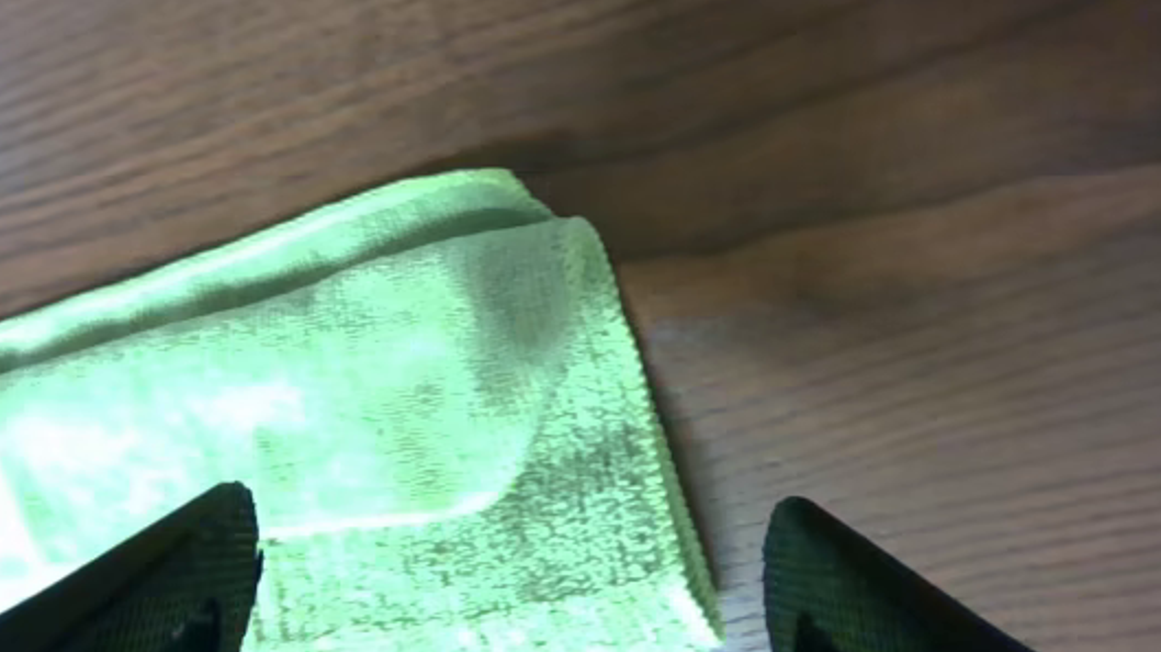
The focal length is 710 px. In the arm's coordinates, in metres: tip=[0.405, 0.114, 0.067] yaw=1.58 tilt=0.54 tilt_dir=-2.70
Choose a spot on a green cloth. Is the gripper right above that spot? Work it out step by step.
Green cloth: pixel (372, 363)
Spot straight below the gripper: (582, 461)
Offset right in the image: about -0.048 m
Offset up in the image: about 0.021 m
Image right, in the arm's axes = (cos(yaw), sin(yaw)) = (cos(1.58), sin(1.58)) = (-0.009, 1.000)
Image up, in the arm's axes = (-sin(yaw), cos(yaw)) = (-1.000, -0.009)
Move = offset right * image right + offset up * image up = -0.048 * (-0.009, 1.000) + 0.021 * (-1.000, -0.009) = (-0.021, -0.048) m
New position = tip + move = (0.405, 0.114) + (-0.021, -0.048) = (0.384, 0.066) m
Length of the move = sqrt((-0.021)^2 + (-0.048)^2) = 0.052 m
Lined up (within 0.02 m)? 0.052 >= 0.02, so no
